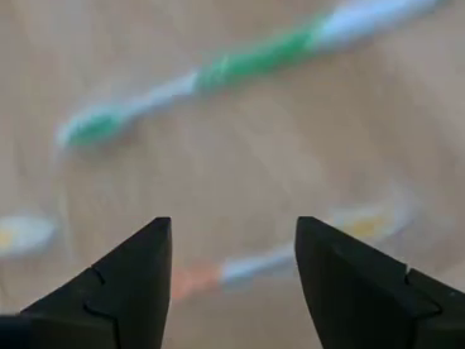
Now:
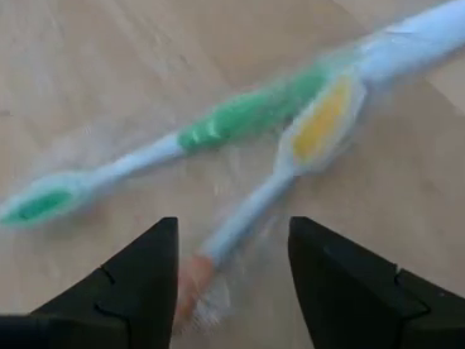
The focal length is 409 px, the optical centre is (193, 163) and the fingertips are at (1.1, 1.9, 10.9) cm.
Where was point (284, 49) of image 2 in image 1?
[275, 15]
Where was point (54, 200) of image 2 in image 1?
[102, 125]
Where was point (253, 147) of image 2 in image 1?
[251, 90]
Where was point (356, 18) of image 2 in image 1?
out of view
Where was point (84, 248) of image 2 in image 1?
[127, 164]
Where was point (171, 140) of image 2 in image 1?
[189, 83]
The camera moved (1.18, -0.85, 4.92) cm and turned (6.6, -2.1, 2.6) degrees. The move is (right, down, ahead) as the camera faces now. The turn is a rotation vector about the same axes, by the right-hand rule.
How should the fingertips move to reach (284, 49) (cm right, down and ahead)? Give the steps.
Match in image 1: (275, 15)
Lens distortion: small, but there's too little parallax to triangulate reliably
Depth by eye: about 14.3 cm
Right of the camera = (x - centre x) * depth / focal length = (284 - 193) * 14.3 / 409 = 3.2 cm
Down from the camera = (y - centre y) * depth / focal length = (49 - 163) * 14.3 / 409 = -4.0 cm
Offset = (right, down, depth) - fingertips = (3.2, -4.0, 14.3) - (1.1, 1.9, 10.9) = (2.1, -5.9, 3.4) cm
Is that point where the fingertips would close? no
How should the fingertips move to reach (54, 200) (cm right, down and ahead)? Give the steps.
Match in image 1: (102, 125)
Lens distortion: small
With the camera's turn undone = (102, 125) rotated by (-6.6, 2.1, -2.6) degrees = (117, 176)
Parallax in x = 117 - 54 = 63 px
Pixels from centre = 117 - 193 = -76 px
Depth = (focal length * move right - pixels from centre * move ahead) / parallax = (409 * 1.18 - (-76) * 4.92) / 63 = (482.62 - (-373.92)) / 63 = 856.54 / 63 = 13.6 cm
Right of the camera = (x - centre x) * depth / focal length = (54 - 193) * 13.6 / 409 = -4.6 cm
Down from the camera = (y - centre y) * depth / focal length = (200 - 163) * 13.6 / 409 = 1.2 cm
Offset = (right, down, depth) - fingertips = (-4.6, 1.2, 13.6) - (1.1, 1.9, 10.9) = (-5.7, -0.7, 2.7) cm
Is that point where the fingertips would close? no
